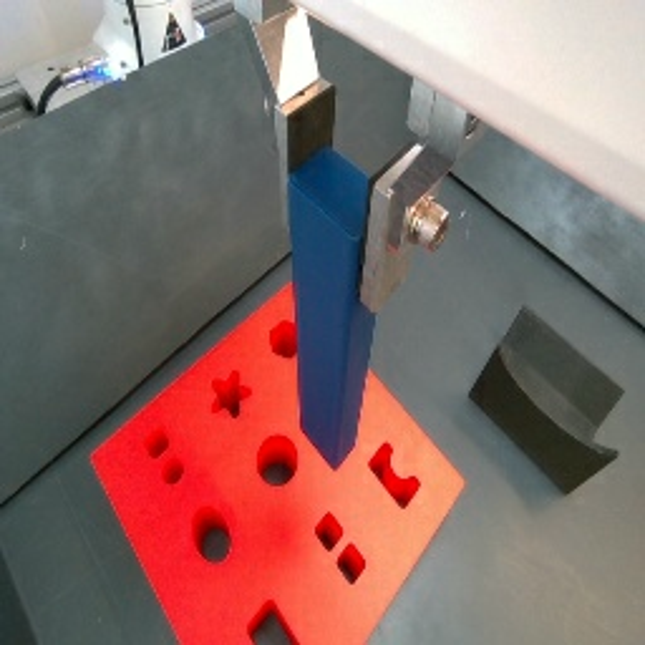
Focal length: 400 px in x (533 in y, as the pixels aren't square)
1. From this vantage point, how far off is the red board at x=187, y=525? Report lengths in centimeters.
31 centimeters
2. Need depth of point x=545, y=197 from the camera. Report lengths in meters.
0.52 meters
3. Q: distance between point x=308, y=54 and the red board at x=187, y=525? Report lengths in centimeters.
27 centimeters
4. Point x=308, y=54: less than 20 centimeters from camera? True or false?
true
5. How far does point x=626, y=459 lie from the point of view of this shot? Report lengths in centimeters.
42 centimeters
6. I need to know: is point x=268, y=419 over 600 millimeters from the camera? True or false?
false
